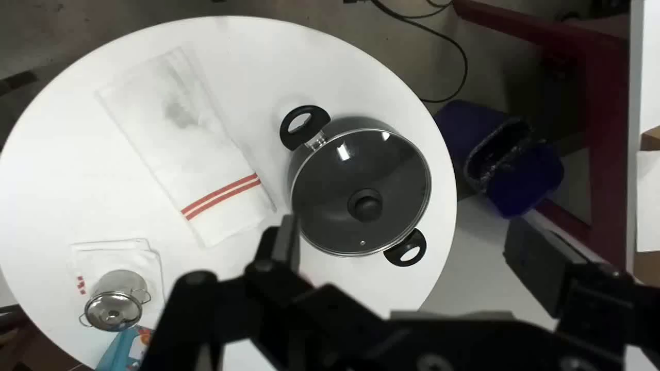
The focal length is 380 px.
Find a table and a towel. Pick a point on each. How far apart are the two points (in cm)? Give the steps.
Table: at (51, 170), depth: about 62.5 cm
Towel: at (185, 149), depth: about 64.6 cm
Gap in the image plane: about 21.6 cm
Depth gap = 64.6 - 62.5 = 2.1 cm
Total distance = sqrt(gap in the image plane^2 + depth gap^2) = sqrt(21.6^2 + 2.1^2) = 21.7 cm
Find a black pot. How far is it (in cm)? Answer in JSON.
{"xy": [355, 170], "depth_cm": 60.4}
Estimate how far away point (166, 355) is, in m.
0.081
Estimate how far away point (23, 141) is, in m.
0.598
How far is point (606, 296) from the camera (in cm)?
9.8
